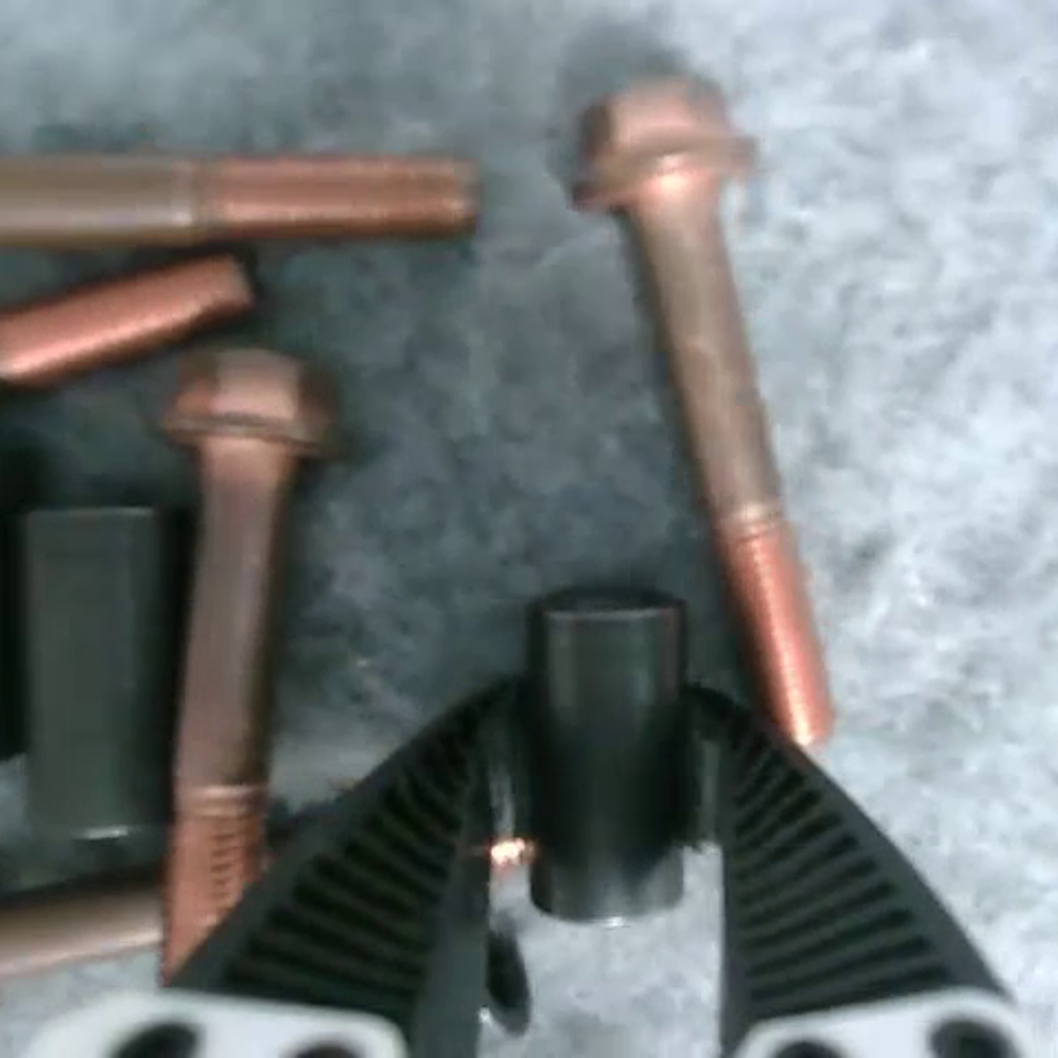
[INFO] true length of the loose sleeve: 3.5 centimeters
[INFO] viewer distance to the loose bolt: 10.5 centimeters
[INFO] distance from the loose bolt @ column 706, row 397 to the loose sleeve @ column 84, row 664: 7.0 centimeters
